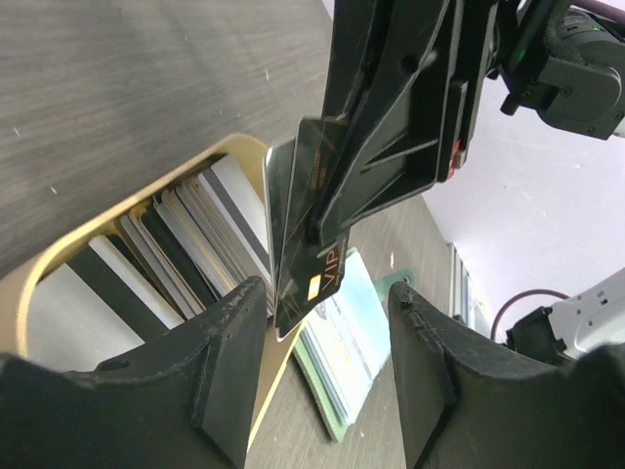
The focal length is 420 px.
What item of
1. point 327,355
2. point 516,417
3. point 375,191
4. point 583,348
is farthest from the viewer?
point 583,348

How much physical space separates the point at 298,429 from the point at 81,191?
17.9 centimetres

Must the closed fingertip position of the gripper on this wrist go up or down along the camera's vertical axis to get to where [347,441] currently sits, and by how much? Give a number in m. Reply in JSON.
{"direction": "down", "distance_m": 0.126}

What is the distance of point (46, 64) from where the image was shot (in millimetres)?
205

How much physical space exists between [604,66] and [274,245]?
22.5 centimetres

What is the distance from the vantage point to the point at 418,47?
166 millimetres

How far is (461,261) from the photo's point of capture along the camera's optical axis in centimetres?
81.7

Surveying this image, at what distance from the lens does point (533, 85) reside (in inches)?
9.62

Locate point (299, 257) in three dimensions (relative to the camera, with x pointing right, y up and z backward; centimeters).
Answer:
(-0.5, -0.9, -17.0)

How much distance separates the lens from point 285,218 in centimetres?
15.8

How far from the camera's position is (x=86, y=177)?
7.89 inches

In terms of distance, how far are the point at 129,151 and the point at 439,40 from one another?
0.164m

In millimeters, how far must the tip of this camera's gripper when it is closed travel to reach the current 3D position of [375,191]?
67

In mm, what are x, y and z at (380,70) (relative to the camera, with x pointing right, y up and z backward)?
(28, 68, -173)

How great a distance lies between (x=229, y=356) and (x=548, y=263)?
81.9 centimetres

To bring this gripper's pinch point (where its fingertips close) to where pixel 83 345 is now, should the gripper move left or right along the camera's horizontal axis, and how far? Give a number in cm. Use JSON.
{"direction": "left", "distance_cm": 8.8}

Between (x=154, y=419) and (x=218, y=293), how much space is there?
16.1 cm

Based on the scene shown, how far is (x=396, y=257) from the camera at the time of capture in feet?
1.690

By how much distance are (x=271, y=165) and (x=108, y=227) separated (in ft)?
0.281

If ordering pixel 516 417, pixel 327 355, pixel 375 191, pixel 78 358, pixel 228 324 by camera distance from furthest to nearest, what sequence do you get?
pixel 327 355, pixel 375 191, pixel 78 358, pixel 228 324, pixel 516 417

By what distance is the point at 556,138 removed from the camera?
2.172ft

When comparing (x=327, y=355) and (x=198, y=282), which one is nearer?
(x=198, y=282)

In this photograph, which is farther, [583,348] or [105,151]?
[583,348]

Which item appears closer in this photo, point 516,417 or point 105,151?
point 516,417

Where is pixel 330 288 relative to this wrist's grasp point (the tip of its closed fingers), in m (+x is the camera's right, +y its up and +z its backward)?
(0.003, -0.006, -0.041)

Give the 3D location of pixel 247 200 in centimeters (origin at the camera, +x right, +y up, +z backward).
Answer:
(-3.7, 1.9, -24.5)

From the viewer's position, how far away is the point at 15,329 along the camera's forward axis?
4.52 inches
